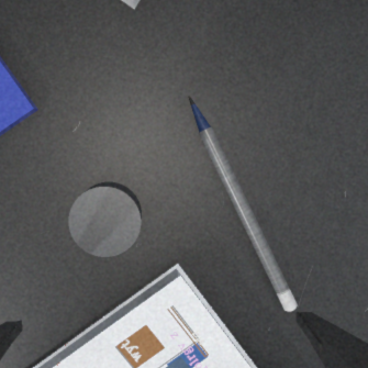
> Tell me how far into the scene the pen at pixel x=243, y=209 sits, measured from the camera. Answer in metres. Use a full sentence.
From where the picture was taken, the pen at pixel x=243, y=209 is about 0.202 metres away.
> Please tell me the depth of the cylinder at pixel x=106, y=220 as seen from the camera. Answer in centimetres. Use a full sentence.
From the lens, the cylinder at pixel x=106, y=220 is about 18.3 centimetres away.
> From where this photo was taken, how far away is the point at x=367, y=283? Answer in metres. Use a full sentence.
The depth of the point at x=367, y=283 is 0.219 metres.
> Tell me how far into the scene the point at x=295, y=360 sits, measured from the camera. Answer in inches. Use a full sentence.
The estimated depth of the point at x=295, y=360 from the camera is 8.7 inches.
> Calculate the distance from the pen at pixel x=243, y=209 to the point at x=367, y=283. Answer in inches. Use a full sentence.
From the pen at pixel x=243, y=209 to the point at x=367, y=283 it is 3.1 inches.
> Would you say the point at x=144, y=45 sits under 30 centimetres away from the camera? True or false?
True
